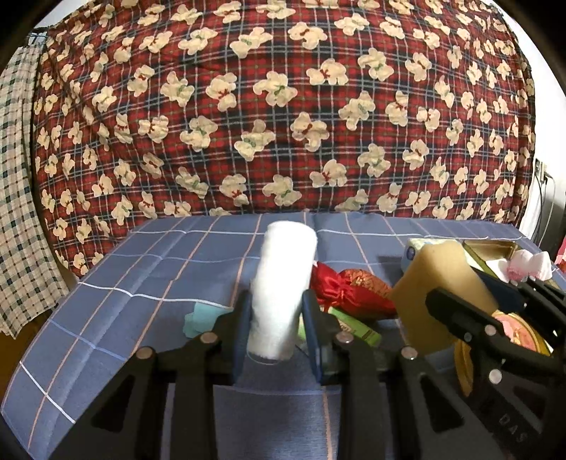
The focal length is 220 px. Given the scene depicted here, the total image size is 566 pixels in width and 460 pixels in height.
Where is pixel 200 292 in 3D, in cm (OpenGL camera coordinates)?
(-9.1, -6.0, -24.0)

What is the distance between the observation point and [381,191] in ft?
1.391

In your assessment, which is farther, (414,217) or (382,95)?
(414,217)

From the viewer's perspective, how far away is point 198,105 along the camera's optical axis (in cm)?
32.4

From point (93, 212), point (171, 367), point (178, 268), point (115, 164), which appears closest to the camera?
point (171, 367)

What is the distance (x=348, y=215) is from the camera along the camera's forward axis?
431 mm

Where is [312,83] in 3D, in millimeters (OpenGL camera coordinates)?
(62, 281, -304)

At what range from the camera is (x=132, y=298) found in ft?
0.736

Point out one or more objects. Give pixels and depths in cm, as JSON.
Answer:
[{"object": "teddy-print quilt", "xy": [283, 105], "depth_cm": 32.7}, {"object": "rolled white towel", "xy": [283, 289], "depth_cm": 11.0}, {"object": "blue checked cloth", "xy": [149, 269], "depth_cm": 28.1}]

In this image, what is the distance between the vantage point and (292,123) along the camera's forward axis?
1.140 ft

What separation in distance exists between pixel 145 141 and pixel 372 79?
46.8cm

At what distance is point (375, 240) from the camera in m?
0.351

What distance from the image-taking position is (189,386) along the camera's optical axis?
5.1 cm

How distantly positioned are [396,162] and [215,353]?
1.533 ft

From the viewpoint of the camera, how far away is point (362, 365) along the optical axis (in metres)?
0.061

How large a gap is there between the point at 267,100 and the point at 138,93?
0.276 metres

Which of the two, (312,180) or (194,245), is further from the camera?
(312,180)

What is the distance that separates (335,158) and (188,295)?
0.346 meters
